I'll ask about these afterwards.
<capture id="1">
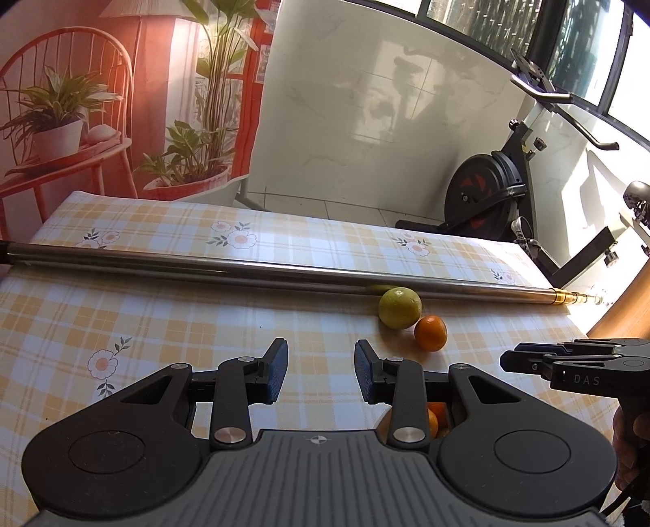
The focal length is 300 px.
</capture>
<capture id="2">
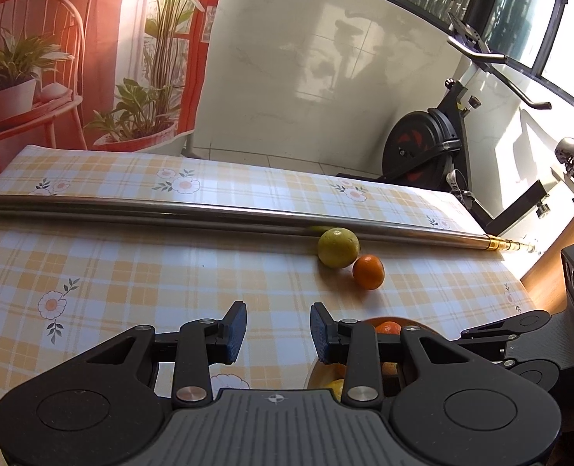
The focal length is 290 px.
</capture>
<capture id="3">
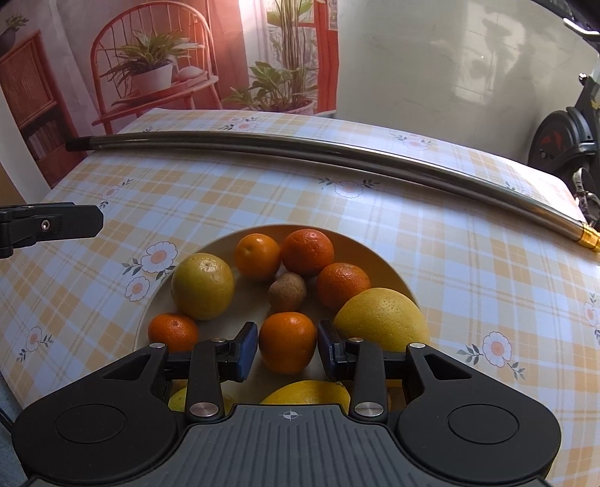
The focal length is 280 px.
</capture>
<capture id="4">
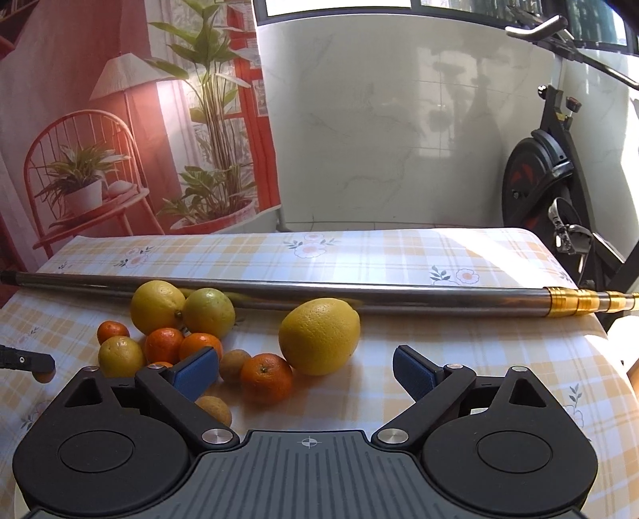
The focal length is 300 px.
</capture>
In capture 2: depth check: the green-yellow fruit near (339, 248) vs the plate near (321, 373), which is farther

The green-yellow fruit is the more distant one.

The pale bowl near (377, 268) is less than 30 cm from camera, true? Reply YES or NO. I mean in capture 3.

YES

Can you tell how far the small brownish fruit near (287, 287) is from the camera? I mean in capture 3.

That's 18.8 cm.

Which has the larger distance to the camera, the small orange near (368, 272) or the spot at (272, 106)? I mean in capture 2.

The spot at (272, 106) sits farther back.

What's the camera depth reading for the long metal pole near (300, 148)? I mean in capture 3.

Maybe 31.0 cm.

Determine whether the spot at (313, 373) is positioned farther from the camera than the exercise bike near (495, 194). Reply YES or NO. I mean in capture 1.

NO

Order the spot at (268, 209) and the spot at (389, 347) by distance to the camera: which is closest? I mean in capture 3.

Pretty sure it's the spot at (389, 347).

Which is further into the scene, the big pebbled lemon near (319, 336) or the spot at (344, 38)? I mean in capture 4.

The spot at (344, 38) is deeper.

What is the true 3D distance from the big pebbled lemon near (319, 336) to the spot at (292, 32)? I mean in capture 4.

Approximately 124.6 cm.

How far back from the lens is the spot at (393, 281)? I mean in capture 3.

I'd estimate 18.6 cm.

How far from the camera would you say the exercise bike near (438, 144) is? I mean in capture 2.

Somewhere near 103.6 cm.

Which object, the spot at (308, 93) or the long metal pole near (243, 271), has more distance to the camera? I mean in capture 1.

The spot at (308, 93), I'd say.

